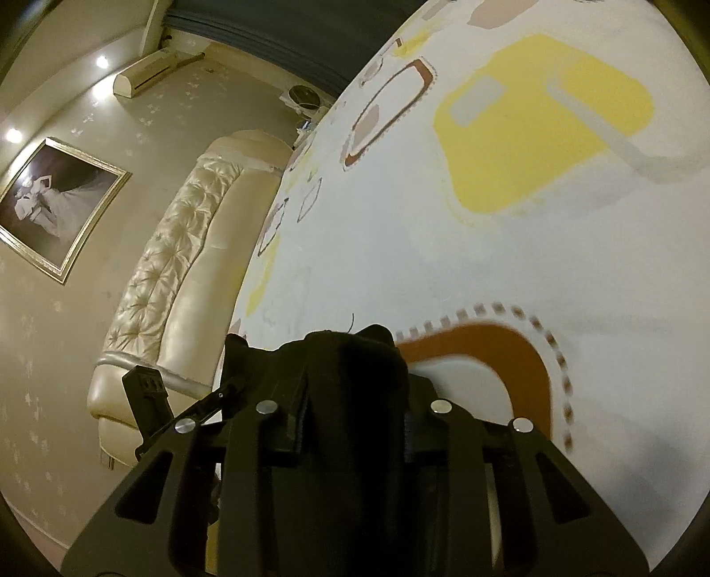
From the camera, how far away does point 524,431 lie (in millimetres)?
61

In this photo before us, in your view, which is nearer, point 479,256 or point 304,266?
point 479,256

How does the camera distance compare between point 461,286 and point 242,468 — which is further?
point 461,286

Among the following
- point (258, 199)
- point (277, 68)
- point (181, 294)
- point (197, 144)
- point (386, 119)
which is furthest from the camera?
point (277, 68)

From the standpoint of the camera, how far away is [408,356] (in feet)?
0.558

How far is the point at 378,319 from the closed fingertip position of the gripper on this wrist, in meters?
0.087

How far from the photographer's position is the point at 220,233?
118.3cm

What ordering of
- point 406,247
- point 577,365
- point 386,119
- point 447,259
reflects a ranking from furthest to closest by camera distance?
point 386,119 → point 406,247 → point 447,259 → point 577,365

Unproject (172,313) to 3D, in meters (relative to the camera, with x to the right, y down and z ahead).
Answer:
(-0.758, 0.108, 0.953)

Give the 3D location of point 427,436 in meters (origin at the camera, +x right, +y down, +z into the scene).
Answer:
(0.021, 0.042, 0.067)

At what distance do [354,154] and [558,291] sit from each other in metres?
0.435

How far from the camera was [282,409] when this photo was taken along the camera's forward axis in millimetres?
78

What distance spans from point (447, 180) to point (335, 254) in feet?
0.585

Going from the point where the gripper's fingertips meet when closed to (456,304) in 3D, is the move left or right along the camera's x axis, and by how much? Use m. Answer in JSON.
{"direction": "right", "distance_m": 0.058}

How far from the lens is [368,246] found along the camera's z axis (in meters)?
0.272

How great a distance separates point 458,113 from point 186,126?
223.6 cm

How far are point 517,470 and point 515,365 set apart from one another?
2.58 inches

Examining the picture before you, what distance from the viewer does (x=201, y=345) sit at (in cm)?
94.3

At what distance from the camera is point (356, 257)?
288mm

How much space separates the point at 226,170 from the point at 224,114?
96.1 cm

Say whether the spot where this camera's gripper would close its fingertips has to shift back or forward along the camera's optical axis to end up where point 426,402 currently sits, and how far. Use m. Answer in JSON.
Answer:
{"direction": "back", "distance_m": 0.048}

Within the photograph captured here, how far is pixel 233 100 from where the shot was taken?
188.3 centimetres

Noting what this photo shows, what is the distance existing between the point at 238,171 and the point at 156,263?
0.702 meters

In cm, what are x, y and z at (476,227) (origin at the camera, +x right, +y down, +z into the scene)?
(7.7, -3.8, 15.7)

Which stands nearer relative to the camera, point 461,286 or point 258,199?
point 461,286

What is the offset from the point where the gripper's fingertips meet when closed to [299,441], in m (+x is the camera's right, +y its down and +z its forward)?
(-0.017, 0.007, -0.063)

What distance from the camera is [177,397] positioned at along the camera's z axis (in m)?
0.798
